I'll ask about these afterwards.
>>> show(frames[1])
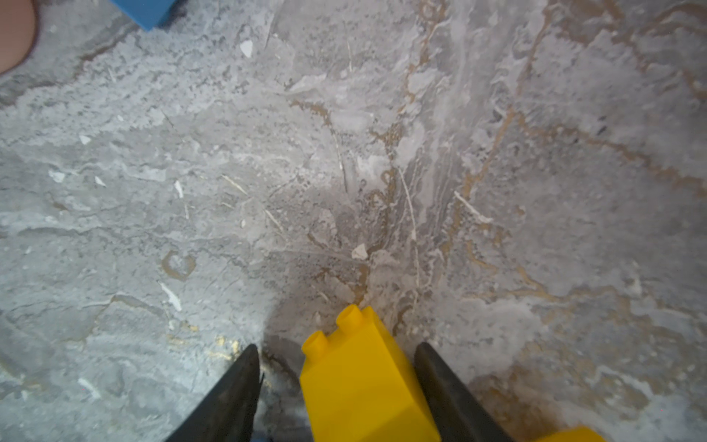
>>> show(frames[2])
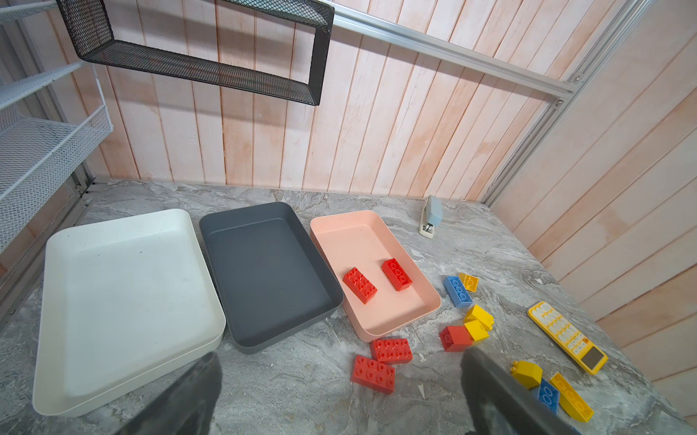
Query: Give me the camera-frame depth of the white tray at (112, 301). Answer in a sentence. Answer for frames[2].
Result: The distance between the lens and the white tray at (112, 301) is 14.4 in.
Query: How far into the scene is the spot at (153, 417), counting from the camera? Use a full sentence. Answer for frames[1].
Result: The distance between the camera and the spot at (153, 417) comes out to 4.2 in.
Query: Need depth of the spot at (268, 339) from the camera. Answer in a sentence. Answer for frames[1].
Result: The spot at (268, 339) has a depth from the camera of 4.0 in.
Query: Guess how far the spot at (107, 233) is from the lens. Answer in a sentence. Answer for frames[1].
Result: From the look of it, the spot at (107, 233) is 4.1 in from the camera.
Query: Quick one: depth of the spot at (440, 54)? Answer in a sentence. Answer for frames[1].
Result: The picture puts the spot at (440, 54) at a depth of 3.6 in.
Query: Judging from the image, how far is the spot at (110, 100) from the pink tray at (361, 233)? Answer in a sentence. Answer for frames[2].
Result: As the crow flies, the spot at (110, 100) to the pink tray at (361, 233) is 22.7 in.
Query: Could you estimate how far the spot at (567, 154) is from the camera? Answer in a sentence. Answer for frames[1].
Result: The camera is separated from the spot at (567, 154) by 3.5 in.
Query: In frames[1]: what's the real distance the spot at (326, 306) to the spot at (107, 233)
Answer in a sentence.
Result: The segment joining the spot at (326, 306) and the spot at (107, 233) has a length of 3.8 in.
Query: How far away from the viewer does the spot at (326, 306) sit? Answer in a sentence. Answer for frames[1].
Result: In camera coordinates, the spot at (326, 306) has a depth of 3.9 in.
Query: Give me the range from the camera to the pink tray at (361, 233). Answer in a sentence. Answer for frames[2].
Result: The camera depth at the pink tray at (361, 233) is 23.9 in.
